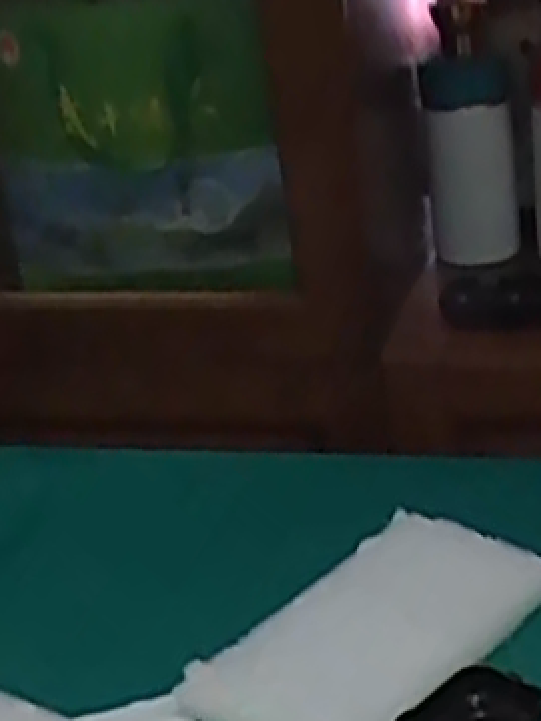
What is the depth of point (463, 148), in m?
1.140
